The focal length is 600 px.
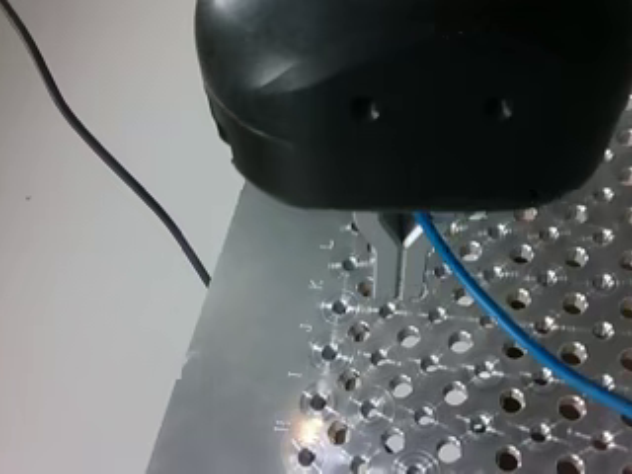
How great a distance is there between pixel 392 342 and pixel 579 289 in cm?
7.4

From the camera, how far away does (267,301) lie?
0.843 ft

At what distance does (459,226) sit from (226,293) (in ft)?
0.344

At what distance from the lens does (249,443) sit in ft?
0.743

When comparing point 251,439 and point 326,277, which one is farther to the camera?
point 326,277

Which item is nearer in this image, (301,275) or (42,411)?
(301,275)

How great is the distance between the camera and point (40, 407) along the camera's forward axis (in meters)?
0.786

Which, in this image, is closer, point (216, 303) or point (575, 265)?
point (575, 265)

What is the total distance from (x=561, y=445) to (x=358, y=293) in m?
0.095

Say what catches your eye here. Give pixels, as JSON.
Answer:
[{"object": "blue cable", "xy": [520, 342]}]

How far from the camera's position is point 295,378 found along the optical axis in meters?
0.236

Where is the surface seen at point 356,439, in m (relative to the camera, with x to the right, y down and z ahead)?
(0.015, 0.074, 0.216)

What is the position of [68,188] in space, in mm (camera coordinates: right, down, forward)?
(-390, -76, 981)

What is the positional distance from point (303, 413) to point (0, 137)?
41.15 inches

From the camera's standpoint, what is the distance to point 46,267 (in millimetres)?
906

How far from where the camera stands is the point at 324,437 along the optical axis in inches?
8.67

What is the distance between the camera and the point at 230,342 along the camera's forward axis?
0.825 feet

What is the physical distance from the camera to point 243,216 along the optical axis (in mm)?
285
